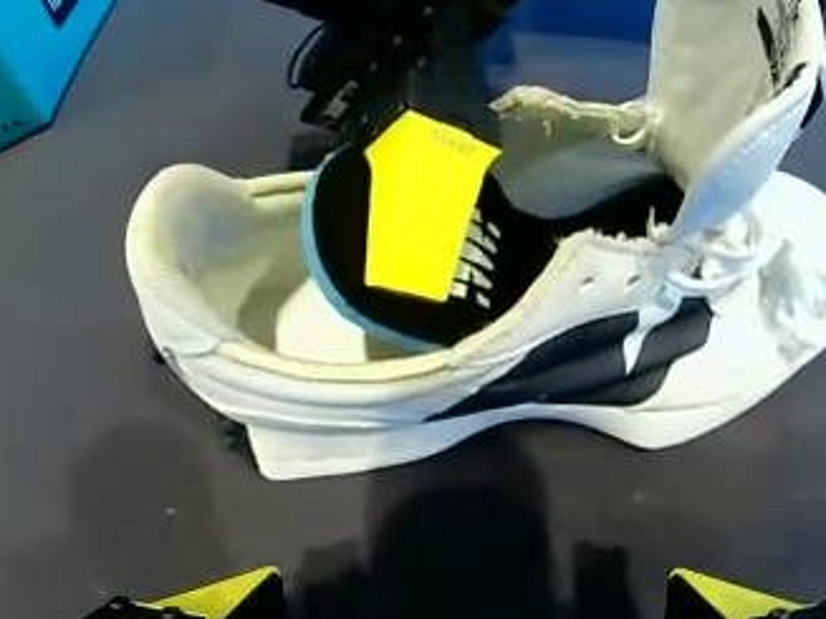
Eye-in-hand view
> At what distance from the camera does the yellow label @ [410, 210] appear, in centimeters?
11.3 cm.
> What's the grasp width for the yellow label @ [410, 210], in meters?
0.024 m
